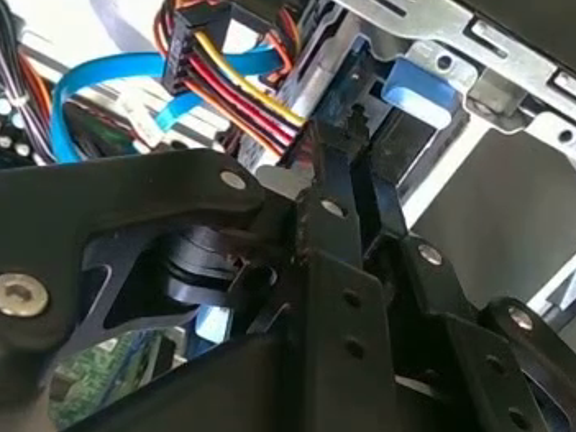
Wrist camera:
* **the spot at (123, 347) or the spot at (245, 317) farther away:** spot at (123, 347)
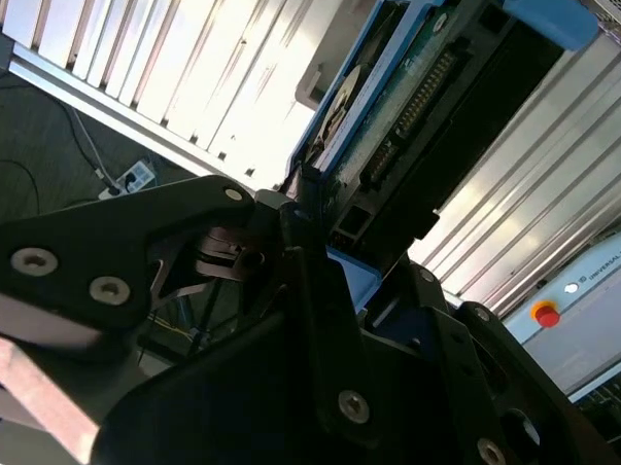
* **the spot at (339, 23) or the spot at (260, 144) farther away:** spot at (260, 144)
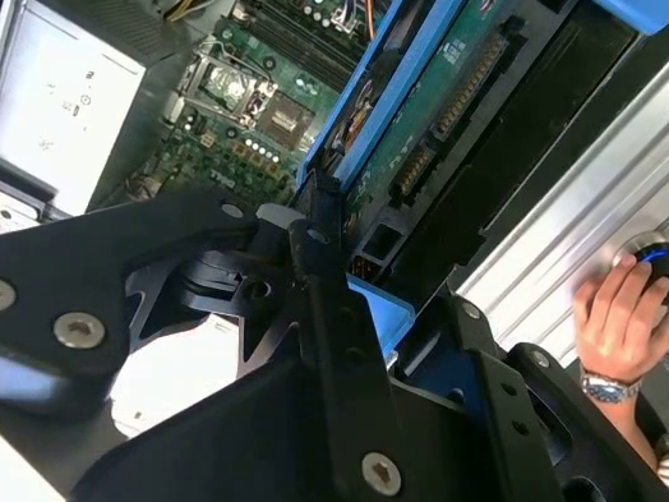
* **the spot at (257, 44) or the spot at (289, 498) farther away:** spot at (257, 44)
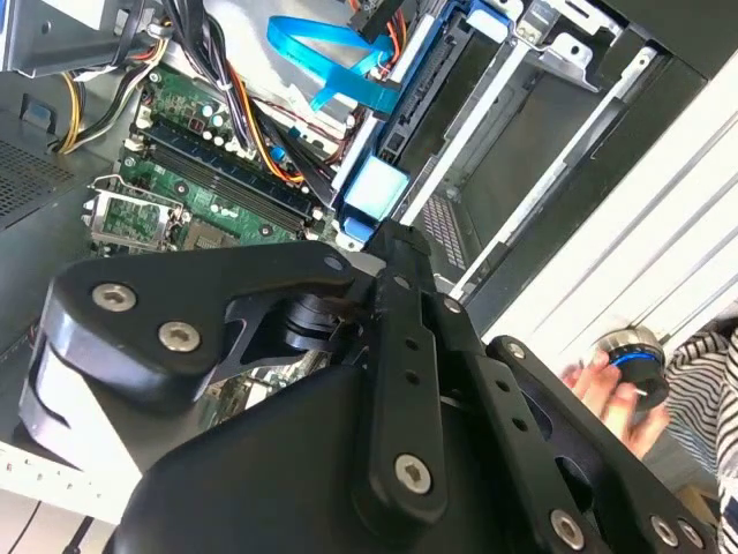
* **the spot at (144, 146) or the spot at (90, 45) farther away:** spot at (144, 146)
